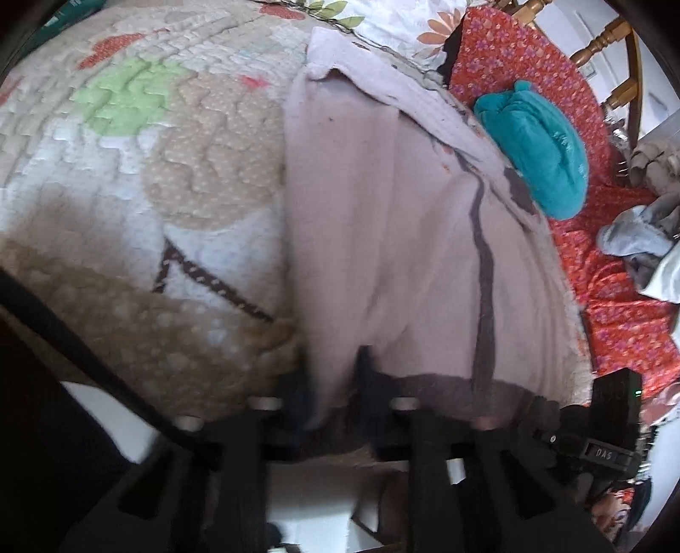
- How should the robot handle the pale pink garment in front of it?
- Grip it gently by an edge and lift it slowly so the soft fabric doesn't snag or bunch up.
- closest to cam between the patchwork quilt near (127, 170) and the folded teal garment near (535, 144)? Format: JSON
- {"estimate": "patchwork quilt"}
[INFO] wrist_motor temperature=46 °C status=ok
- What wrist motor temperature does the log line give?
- The log line gives a wrist motor temperature of 46 °C.
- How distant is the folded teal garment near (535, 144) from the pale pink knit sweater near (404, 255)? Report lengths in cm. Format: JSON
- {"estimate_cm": 55.4}
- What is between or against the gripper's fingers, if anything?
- The lower edge of the pale pink garment appears to be at the gripper's fingers.
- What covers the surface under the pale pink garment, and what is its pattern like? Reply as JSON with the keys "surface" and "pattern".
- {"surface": "quilted bedspread", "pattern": "colourful printed shapes on a pale background"}
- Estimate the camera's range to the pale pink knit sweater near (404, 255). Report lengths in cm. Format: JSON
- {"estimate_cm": 15.5}
